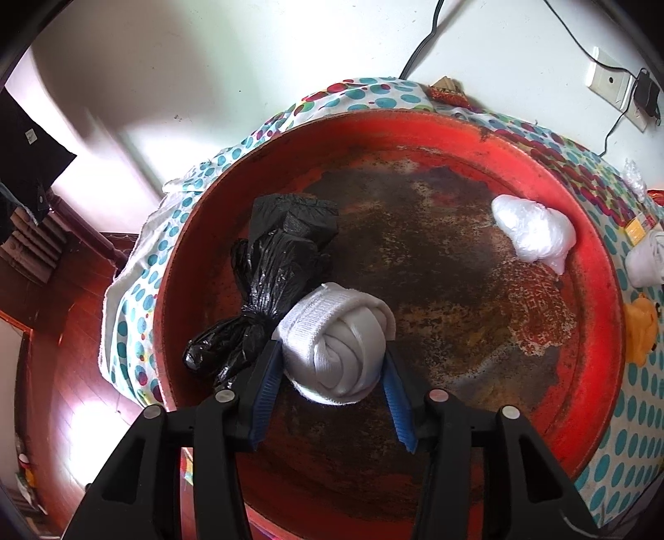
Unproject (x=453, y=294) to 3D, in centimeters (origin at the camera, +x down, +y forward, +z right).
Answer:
(0.8, 15.0, 7.8)

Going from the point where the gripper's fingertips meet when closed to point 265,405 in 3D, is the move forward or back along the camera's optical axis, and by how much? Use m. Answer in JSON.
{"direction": "back", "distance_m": 0.051}

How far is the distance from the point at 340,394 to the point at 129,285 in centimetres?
45.6

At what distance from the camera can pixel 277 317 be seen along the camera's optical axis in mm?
125

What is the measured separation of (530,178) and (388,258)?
0.526ft

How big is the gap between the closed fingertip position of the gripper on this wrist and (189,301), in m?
0.095

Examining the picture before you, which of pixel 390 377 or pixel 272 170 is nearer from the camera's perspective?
pixel 390 377

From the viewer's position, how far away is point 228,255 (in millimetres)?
181

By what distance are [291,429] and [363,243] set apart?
0.128 meters

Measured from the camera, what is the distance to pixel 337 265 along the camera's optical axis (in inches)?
6.62

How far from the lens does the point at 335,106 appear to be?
0.746 feet

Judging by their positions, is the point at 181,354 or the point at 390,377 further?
the point at 181,354

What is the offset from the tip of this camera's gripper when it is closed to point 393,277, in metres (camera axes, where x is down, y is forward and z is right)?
(-0.038, 0.029, 0.040)

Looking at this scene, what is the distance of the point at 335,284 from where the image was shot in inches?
4.95

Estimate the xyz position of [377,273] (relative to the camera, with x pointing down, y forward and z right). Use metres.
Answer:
(-0.005, 0.162, 0.029)

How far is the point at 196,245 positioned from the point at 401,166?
0.592 feet

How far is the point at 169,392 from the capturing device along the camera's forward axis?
0.101 m

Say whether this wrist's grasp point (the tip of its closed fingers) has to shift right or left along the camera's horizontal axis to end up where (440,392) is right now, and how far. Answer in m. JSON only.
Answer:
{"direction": "right", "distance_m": 0.037}

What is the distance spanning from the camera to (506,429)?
5.4 cm

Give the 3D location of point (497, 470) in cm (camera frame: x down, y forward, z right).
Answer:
(5.2, 4.5, 4.6)

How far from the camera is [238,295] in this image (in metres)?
0.166

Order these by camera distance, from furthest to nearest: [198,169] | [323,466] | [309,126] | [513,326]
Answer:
[198,169]
[309,126]
[513,326]
[323,466]

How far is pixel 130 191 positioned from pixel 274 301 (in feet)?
2.979

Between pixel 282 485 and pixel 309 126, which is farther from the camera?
pixel 309 126

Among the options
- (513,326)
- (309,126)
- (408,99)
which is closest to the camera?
(513,326)

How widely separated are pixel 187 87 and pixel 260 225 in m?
0.430

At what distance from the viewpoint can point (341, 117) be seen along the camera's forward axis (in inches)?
7.75
